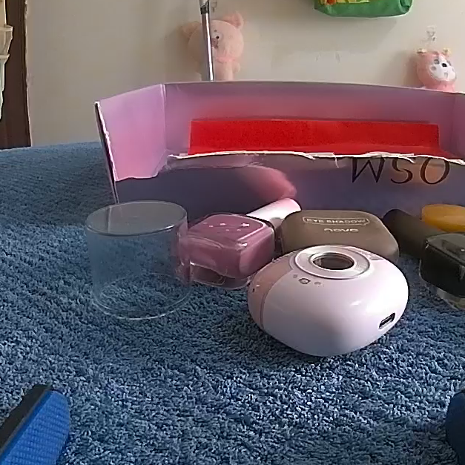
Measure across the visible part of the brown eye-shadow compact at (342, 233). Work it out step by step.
Real size ~ 5.0 cm
Edge pixels: (276, 229), (393, 237)
Size in the image = sqrt((393 - 276)**2 + (237 - 229)**2) = 117 px
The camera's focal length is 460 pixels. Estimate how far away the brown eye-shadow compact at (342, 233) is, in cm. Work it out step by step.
Distance = focal length * real size / size in the image = 460 * 5.0 / 117 = 19.7 cm
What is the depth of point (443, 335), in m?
0.15
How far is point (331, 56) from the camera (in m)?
1.40
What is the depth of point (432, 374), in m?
0.13
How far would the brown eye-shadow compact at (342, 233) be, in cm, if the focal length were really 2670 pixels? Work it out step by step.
Distance = focal length * real size / size in the image = 2670 * 5.0 / 117 = 114.1 cm
